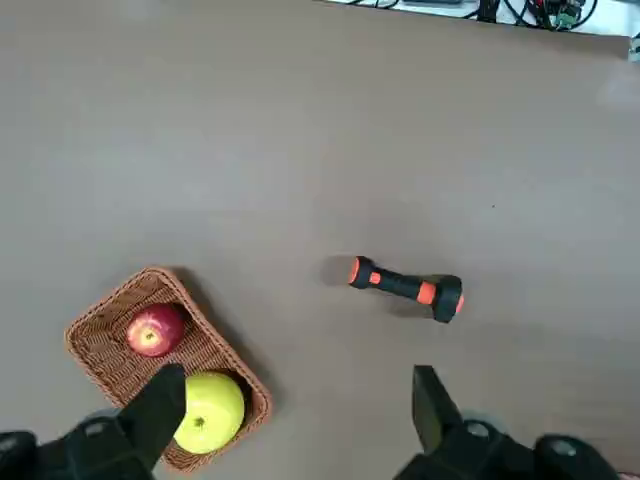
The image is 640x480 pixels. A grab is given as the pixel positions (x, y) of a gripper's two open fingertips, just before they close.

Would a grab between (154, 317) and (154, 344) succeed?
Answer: No

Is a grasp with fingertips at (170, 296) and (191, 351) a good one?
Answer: No

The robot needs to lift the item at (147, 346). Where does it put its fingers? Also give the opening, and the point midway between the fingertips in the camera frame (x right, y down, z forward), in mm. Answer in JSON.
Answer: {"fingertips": [[137, 308], [176, 351]], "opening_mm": 86, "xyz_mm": [-246, 127, 577]}

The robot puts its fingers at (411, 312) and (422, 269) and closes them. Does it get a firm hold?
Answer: Yes

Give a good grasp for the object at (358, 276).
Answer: [[395, 300], [403, 267]]

